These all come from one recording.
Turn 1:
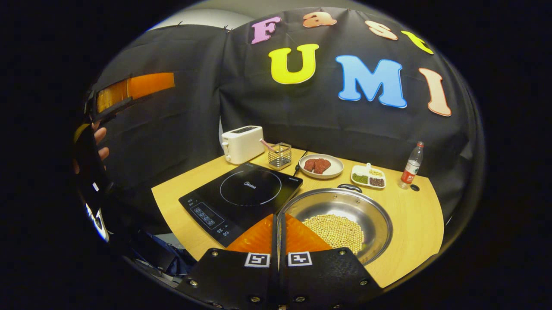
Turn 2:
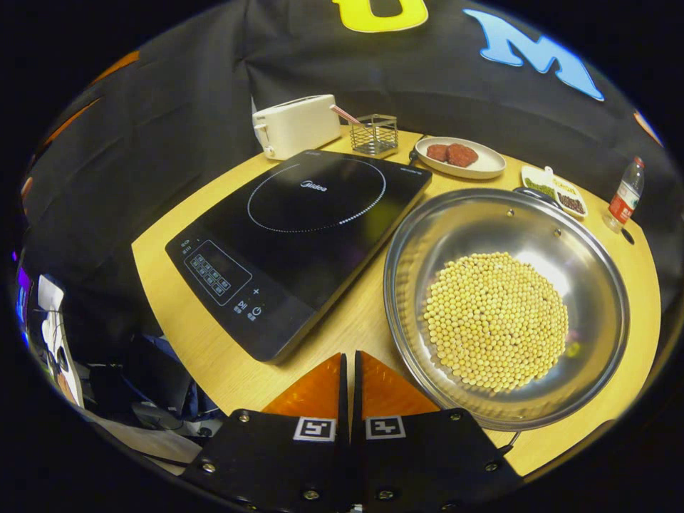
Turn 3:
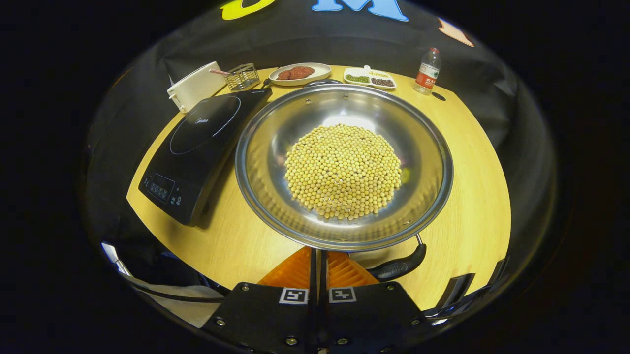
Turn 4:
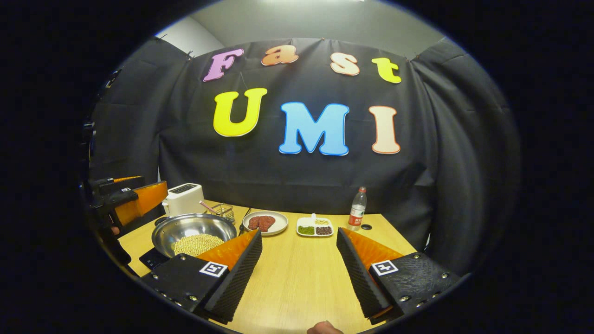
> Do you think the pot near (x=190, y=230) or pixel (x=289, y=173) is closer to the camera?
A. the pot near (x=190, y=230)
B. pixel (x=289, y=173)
A
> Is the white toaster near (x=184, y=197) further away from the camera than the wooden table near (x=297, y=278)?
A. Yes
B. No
A
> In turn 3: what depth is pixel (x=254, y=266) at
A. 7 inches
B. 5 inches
A
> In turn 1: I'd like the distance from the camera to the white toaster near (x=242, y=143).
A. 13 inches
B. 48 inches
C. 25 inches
C
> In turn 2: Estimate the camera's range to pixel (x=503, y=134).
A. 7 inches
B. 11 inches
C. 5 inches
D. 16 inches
D
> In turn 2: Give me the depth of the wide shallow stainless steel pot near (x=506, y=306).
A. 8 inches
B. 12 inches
A
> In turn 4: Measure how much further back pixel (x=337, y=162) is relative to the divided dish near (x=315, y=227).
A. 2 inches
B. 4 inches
B
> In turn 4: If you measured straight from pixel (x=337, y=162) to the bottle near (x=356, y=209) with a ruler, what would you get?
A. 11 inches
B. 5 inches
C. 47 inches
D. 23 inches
A
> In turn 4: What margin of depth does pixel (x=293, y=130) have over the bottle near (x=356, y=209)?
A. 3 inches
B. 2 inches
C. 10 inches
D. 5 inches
D
